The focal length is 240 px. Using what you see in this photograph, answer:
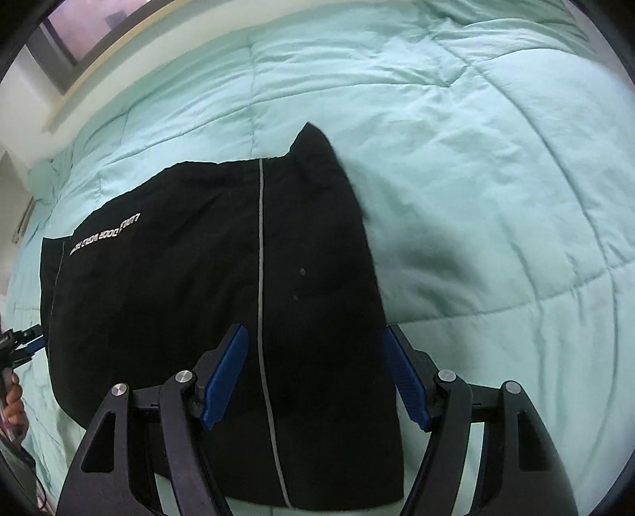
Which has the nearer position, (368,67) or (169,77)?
(368,67)

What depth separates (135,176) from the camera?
30.8cm

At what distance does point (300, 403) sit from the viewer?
0.16 meters

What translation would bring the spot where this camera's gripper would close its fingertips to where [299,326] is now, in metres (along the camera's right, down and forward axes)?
(-0.013, 0.007, 0.044)

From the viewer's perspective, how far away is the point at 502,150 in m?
0.23

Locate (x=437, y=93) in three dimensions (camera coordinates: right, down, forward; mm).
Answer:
(180, -253, 264)

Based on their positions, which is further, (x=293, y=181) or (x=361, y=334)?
(x=293, y=181)

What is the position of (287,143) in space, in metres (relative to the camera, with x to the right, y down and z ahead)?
(-0.031, -0.141, 0.259)

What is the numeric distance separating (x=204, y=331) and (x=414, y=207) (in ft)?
0.71

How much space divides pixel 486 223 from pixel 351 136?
179 mm

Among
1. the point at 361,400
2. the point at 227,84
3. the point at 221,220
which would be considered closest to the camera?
the point at 361,400

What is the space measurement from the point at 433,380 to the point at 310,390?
111mm

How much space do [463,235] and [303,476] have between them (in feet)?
0.84

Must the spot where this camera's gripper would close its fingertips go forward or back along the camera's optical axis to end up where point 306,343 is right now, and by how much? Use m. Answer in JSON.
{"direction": "forward", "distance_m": 0.041}

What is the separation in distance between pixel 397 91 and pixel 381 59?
0.328 feet

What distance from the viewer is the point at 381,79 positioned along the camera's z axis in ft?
0.86

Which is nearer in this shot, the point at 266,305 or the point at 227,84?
the point at 266,305

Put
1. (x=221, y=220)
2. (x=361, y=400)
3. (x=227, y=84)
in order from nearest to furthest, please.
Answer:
1. (x=361, y=400)
2. (x=221, y=220)
3. (x=227, y=84)

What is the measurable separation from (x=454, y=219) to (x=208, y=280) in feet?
0.78

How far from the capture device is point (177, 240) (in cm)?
19.8

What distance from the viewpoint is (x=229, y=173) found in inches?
9.31

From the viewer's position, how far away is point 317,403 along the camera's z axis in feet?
0.52

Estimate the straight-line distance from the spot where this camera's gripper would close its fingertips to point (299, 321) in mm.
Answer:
47

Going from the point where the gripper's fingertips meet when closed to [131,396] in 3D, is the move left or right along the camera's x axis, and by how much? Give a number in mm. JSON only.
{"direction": "left", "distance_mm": 68}

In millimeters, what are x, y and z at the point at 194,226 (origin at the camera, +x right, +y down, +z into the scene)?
(-112, -36, 207)

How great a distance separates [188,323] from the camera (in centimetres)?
17.3

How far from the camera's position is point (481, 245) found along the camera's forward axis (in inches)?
8.44
